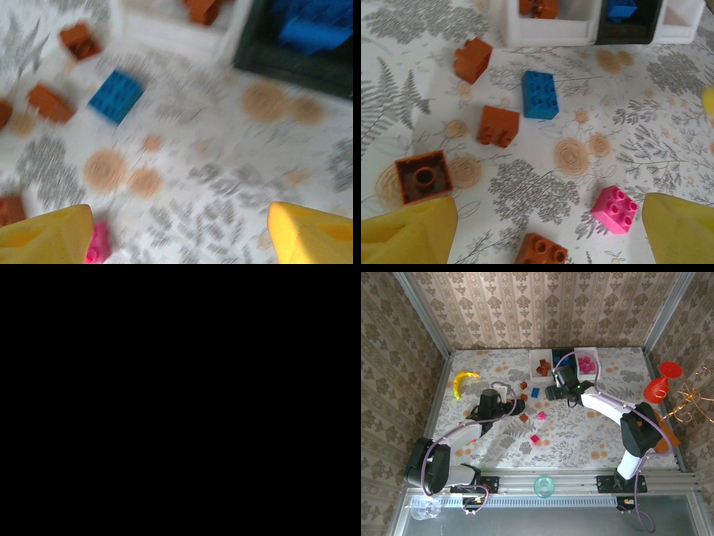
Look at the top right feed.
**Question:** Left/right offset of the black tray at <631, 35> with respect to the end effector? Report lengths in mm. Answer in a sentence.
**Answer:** Laterally, the black tray at <631, 35> lies away from the gripper tips by 121 millimetres right.

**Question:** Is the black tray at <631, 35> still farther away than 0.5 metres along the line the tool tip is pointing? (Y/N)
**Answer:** N.

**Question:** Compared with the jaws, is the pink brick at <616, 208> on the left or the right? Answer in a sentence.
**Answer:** The side of the gripper that the pink brick at <616, 208> is on is the right.

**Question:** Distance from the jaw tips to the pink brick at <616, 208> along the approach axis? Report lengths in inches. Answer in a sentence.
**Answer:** The along-axis distance from the fingertips to the pink brick at <616, 208> works out to 3.3 inches.

